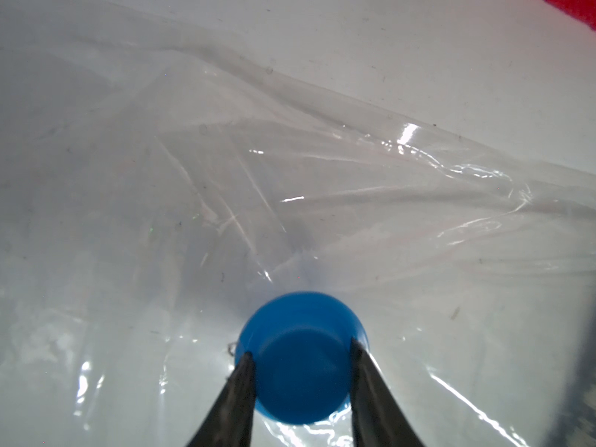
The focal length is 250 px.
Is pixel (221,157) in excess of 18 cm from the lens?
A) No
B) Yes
A
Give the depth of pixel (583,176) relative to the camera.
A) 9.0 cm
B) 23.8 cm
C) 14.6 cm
C
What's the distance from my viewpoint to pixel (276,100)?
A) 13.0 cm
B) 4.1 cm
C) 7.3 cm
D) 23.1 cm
A
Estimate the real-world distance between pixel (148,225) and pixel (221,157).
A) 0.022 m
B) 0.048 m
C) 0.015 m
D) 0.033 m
B
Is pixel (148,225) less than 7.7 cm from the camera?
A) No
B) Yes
A
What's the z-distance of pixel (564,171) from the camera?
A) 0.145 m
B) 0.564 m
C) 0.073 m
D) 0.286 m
A
